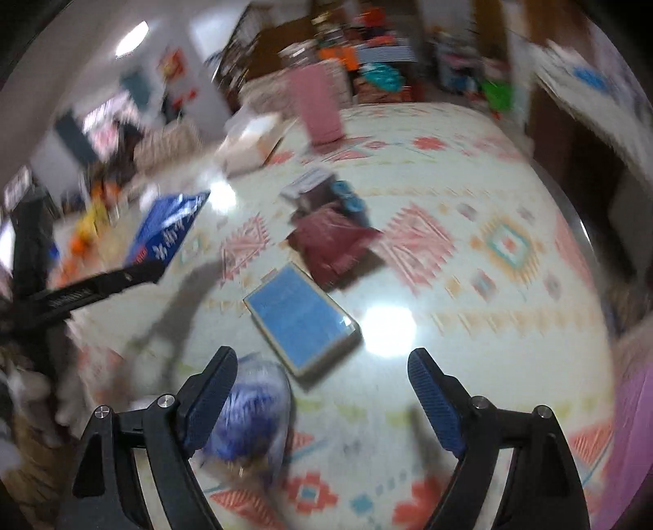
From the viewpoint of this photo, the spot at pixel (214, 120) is 2294 millimetres away.
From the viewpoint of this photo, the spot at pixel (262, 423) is 126 millimetres away.
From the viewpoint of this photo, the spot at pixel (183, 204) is 205 millimetres away.
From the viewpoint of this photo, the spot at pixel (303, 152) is 380 millimetres away.
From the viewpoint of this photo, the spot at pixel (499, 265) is 171 millimetres away.
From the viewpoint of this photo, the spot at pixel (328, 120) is 346 millimetres away.
